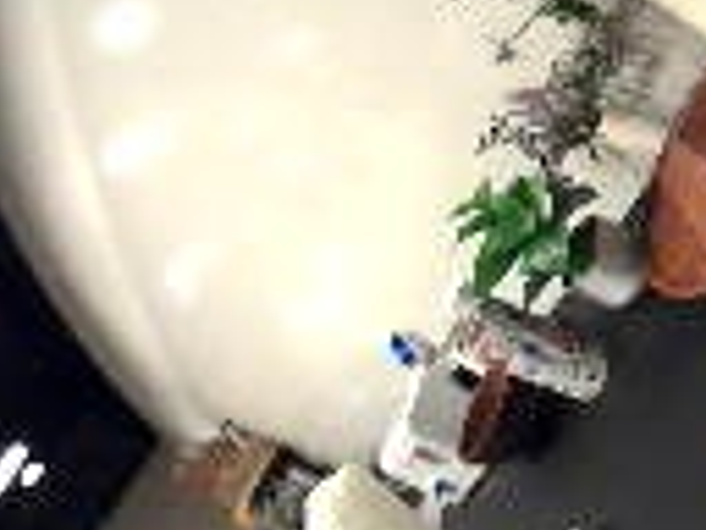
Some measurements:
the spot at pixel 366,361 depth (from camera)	130.6 centimetres
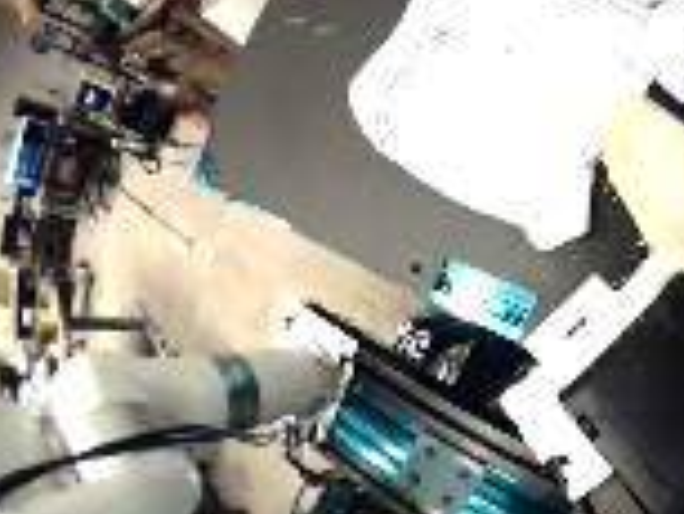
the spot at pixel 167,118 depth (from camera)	271.7 centimetres
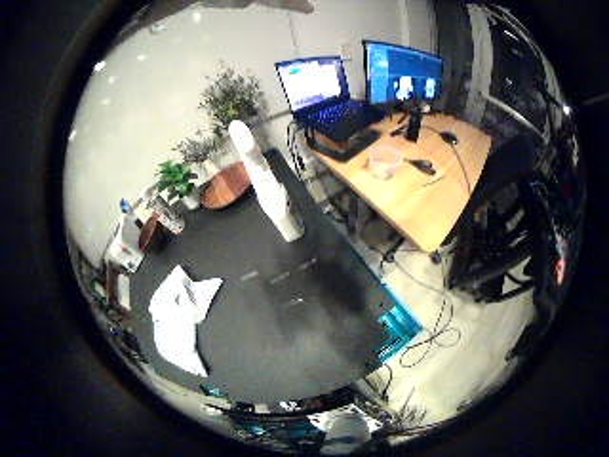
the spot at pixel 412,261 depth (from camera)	94.2 centimetres
